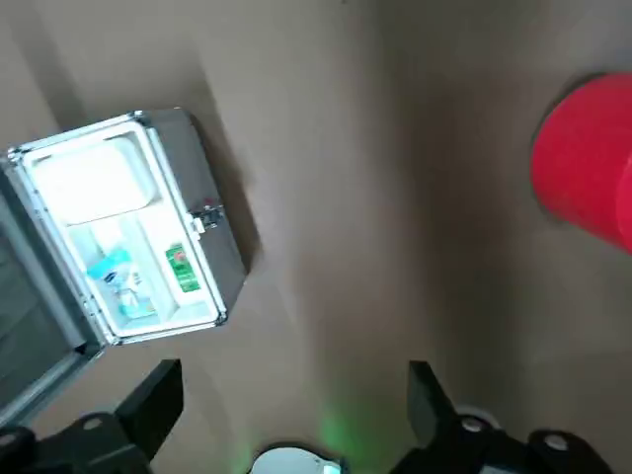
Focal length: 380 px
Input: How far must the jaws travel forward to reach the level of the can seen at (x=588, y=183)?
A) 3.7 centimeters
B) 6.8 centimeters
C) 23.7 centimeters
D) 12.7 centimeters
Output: C) 23.7 centimeters
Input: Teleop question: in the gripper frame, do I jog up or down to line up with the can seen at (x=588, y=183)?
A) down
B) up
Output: B) up
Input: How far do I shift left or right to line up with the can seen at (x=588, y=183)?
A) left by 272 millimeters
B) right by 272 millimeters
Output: B) right by 272 millimeters
